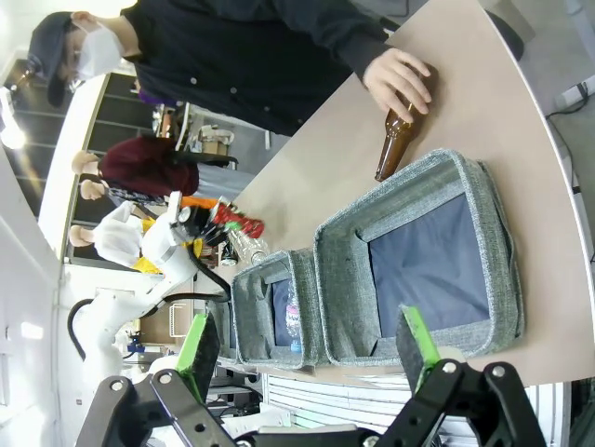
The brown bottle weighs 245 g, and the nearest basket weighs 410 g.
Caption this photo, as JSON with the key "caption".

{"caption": "A masked person holds a brown bottle on a table beside grey fabric baskets"}

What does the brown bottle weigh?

The brown bottle weighs 245 g.

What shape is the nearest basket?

Rectangular with rounded corners

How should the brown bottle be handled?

Grip it gently but firmly around its body, as it may be breakable glass.

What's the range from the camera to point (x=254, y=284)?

837 mm

